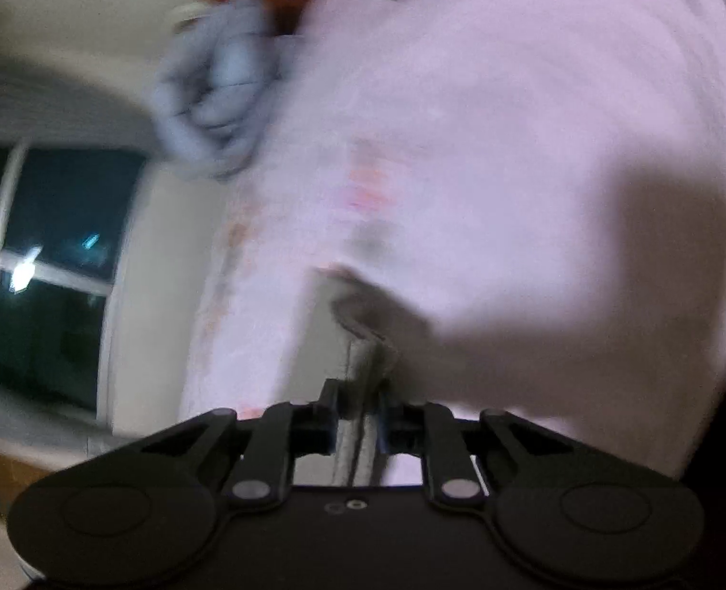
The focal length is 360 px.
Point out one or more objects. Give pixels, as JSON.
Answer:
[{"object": "dark window", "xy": [56, 276]}]

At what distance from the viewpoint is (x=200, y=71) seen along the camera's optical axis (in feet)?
2.39

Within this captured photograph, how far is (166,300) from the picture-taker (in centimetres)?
170.9

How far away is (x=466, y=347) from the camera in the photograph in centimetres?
14.6

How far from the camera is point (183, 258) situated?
171.7 cm

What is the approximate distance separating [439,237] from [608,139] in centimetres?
9.7

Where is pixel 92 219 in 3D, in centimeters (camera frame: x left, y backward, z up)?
(148.7, -151.1, 43.1)

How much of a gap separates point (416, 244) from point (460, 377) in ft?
0.26

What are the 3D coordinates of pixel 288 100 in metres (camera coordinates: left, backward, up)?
(0.166, -0.707, 0.441)

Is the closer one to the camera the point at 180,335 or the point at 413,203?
the point at 413,203

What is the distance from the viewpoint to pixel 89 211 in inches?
58.78

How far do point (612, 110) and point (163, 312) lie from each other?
78.72 inches

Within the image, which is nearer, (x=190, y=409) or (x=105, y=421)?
(x=190, y=409)

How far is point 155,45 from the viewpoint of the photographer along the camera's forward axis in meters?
1.18

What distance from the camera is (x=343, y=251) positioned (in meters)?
0.26

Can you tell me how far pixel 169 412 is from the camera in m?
1.79

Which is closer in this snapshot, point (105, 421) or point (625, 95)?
point (625, 95)

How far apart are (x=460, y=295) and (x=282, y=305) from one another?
227mm
